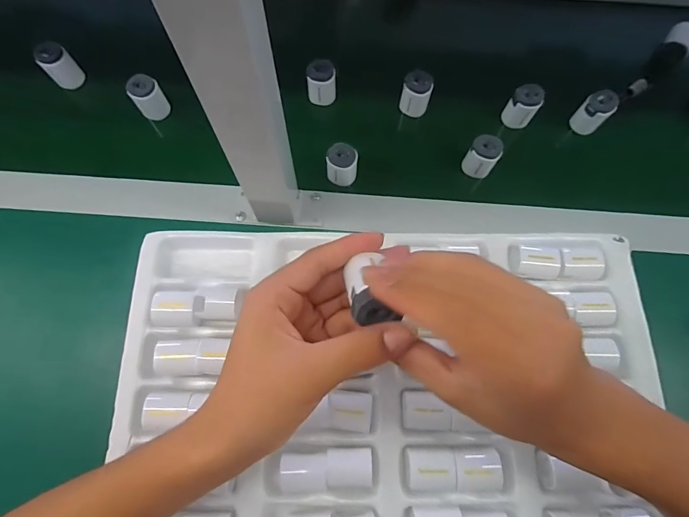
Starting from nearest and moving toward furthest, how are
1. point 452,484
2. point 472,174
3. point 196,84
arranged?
point 196,84, point 452,484, point 472,174

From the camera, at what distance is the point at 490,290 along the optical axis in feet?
0.588

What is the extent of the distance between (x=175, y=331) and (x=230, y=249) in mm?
88

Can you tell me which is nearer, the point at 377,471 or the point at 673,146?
the point at 377,471

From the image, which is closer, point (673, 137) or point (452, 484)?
point (452, 484)

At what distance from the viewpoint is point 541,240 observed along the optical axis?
36.7 centimetres

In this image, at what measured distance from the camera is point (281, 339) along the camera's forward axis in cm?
21.9

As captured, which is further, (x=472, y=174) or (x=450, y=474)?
(x=472, y=174)

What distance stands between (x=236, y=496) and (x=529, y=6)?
0.711 meters

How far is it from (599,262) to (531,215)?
0.542 ft

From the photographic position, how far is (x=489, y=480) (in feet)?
1.000

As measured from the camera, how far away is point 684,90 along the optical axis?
455 millimetres

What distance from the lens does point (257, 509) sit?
0.305m

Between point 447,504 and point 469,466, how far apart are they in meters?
0.034

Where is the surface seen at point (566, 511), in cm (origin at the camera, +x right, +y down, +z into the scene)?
(17.2, 19.6, 30.5)

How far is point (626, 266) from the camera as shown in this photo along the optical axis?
1.193 ft

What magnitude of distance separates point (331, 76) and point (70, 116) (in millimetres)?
515

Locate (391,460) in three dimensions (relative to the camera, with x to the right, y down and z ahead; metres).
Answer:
(0.038, 0.162, 0.317)

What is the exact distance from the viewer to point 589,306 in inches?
13.37

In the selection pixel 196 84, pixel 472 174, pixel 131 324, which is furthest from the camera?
pixel 472 174

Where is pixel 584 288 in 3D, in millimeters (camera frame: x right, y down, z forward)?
(221, 27, 363)

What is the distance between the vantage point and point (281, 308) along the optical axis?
22.8 cm

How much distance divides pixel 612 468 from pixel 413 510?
0.492ft
